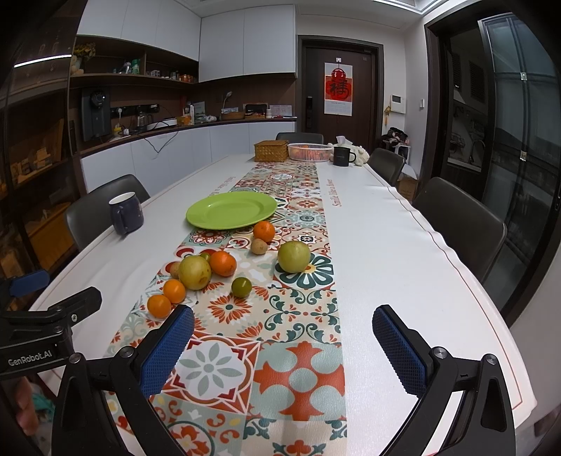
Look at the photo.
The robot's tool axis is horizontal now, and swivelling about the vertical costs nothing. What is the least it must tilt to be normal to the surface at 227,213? 88 deg
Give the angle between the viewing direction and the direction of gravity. 62 deg
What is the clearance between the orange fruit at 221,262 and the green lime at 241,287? 2.7cm
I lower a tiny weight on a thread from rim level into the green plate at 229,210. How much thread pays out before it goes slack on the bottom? 1.6cm
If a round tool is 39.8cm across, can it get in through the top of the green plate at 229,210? no
